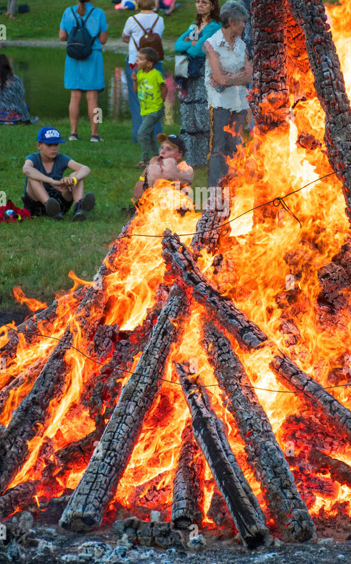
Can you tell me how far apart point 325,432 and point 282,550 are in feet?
2.91

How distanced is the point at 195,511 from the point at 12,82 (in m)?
12.7

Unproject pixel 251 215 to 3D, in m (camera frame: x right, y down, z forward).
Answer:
(0.50, -0.44, 6.21)

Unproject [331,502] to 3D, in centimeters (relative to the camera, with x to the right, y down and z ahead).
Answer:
(84, 118, 516)

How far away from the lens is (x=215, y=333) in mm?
5568

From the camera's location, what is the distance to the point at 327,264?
5942 millimetres

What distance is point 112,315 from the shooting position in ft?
20.6

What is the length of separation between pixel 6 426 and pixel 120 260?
1448 mm

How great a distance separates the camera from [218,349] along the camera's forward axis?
18.1ft

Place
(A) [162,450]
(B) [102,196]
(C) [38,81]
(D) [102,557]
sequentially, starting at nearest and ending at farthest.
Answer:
1. (D) [102,557]
2. (A) [162,450]
3. (B) [102,196]
4. (C) [38,81]

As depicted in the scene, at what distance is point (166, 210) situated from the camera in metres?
6.83

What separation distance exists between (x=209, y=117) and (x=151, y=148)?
3.79 feet

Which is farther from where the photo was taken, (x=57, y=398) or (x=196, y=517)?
(x=57, y=398)

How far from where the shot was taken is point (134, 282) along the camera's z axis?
633cm

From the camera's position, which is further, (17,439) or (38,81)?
(38,81)

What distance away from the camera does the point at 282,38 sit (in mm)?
5746

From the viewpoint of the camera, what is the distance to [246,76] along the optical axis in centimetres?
941

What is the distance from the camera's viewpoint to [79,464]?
5611 millimetres

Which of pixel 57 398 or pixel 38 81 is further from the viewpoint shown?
pixel 38 81

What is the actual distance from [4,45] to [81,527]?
28859mm

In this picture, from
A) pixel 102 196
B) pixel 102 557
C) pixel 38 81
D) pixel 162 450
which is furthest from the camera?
pixel 38 81

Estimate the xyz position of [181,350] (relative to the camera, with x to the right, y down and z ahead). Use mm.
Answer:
(37, 409, 5739)

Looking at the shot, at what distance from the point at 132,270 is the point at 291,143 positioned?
53.8 inches
